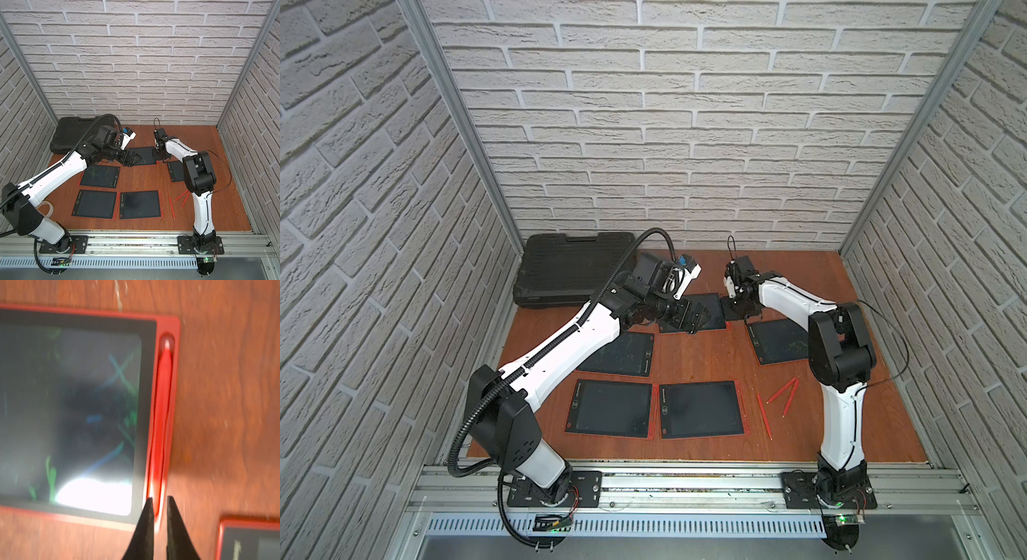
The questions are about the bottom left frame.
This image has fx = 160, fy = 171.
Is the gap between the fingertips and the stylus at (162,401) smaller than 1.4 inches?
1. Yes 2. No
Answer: 2.
